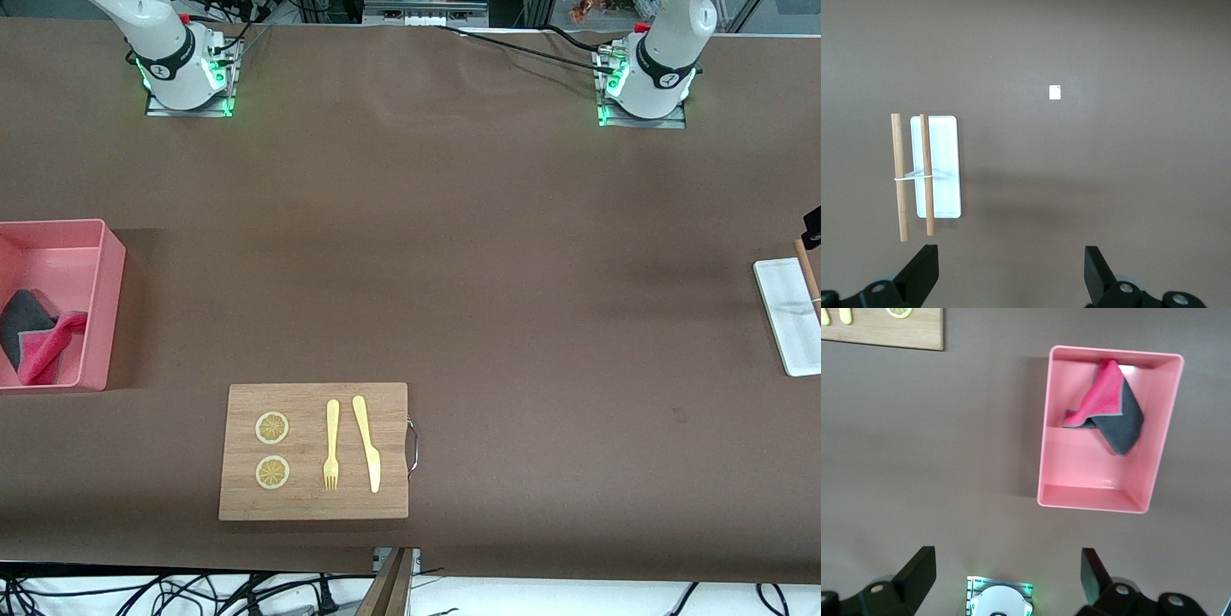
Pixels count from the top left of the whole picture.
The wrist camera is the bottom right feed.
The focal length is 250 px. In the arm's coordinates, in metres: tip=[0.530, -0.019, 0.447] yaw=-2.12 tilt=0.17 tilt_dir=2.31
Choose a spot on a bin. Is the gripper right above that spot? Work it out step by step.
Bin: pixel (1090, 496)
Going straight down, the gripper lands at: (1029, 435)
Error right in the picture ≈ 0.142 m
Error up in the picture ≈ -0.138 m
Picture right, in the arm's axes = (cos(yaw), sin(yaw)) = (cos(-2.12), sin(-2.12)) = (-0.522, -0.853)
Picture up, in the arm's axes = (-sin(yaw), cos(yaw)) = (0.853, -0.522)
Move = error right * picture right + error up * picture up = 0.142 * (-0.522, -0.853) + (-0.138) * (0.853, -0.522) = (-0.192, -0.049) m
New position = tip + move = (0.530, -0.019) + (-0.192, -0.049) = (0.338, -0.068) m
Length of the move = sqrt((-0.192)^2 + (-0.049)^2) = 0.198 m
Lined up (within 0.02 m)? 0.198 >= 0.02, so no
